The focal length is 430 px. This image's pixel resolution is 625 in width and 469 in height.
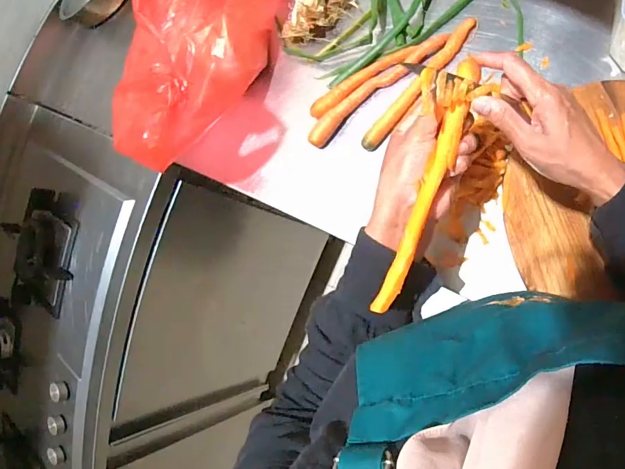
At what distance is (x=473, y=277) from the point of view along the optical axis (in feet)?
1.389

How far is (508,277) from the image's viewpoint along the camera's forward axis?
405 millimetres

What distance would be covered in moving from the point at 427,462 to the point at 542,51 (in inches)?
18.85

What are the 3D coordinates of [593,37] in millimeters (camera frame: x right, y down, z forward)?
(321, -263, 406)

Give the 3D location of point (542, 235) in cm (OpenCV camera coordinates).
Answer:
(23.1, -0.4, 39.1)

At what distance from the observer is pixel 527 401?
17.4cm

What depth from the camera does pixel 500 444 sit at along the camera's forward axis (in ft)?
0.517

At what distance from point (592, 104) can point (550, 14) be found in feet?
0.477

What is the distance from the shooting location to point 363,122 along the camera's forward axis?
516mm

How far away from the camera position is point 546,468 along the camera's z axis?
136 mm

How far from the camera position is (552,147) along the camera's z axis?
10.25 inches

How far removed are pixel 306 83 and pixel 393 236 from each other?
31.7cm

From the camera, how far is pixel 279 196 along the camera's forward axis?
1.769 ft

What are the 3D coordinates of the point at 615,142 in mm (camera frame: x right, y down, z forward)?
(308, -111, 362)

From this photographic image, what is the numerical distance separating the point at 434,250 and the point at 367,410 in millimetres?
267

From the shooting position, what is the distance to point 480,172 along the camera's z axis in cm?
43.4
